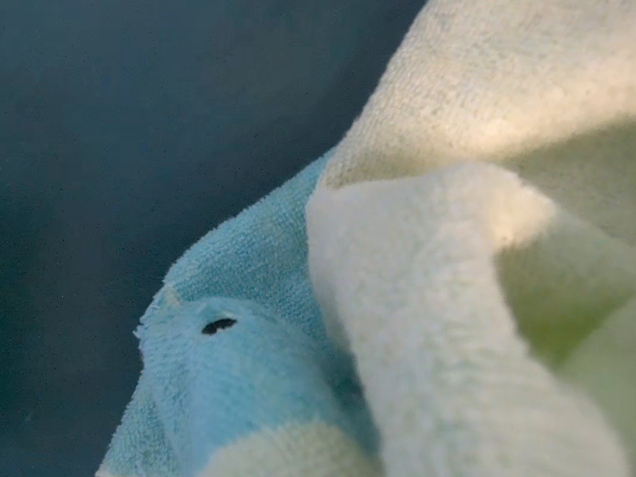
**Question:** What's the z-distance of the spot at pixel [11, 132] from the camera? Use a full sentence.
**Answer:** The distance between the lens and the spot at pixel [11, 132] is 15 centimeters.

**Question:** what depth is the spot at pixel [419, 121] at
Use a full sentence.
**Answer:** Relative to the camera, the spot at pixel [419, 121] sits at a depth of 12 centimeters.

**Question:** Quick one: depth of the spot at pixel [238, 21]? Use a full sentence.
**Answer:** Relative to the camera, the spot at pixel [238, 21] sits at a depth of 15 centimeters.

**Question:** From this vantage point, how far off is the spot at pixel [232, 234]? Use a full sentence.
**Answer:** The estimated depth of the spot at pixel [232, 234] from the camera is 14 centimeters.

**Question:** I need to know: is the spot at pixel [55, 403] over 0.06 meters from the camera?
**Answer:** Yes

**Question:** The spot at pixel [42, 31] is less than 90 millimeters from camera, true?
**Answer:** No

